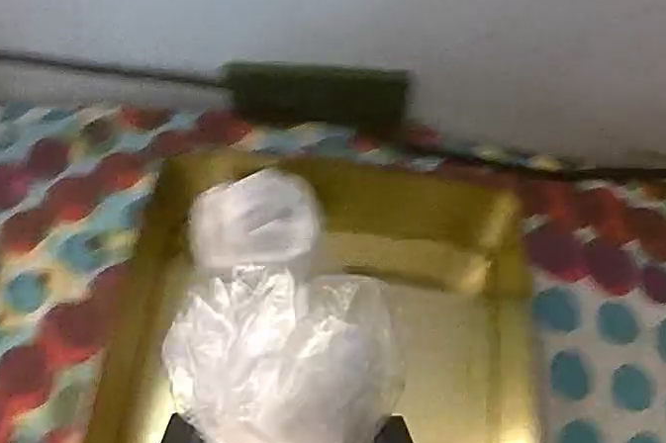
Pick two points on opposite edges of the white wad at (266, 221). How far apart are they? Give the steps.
Real span ≈ 5.2 cm
Opposite edges: (189, 219), (323, 224)
Apparent span = √((323 - 189)² + (224 - 219)²) = 134 px
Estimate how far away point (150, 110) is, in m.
0.326
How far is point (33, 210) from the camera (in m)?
0.297
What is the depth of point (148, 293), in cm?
25.0
